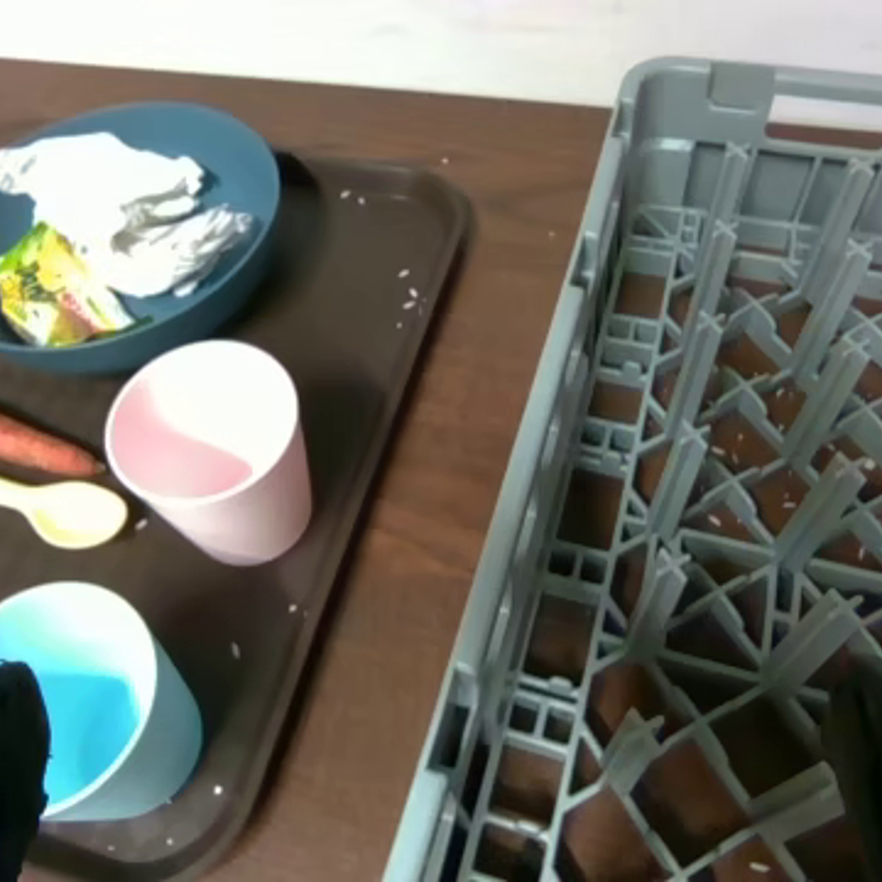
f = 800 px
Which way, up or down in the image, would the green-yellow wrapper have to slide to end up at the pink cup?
Down.

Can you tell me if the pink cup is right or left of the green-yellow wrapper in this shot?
Right.

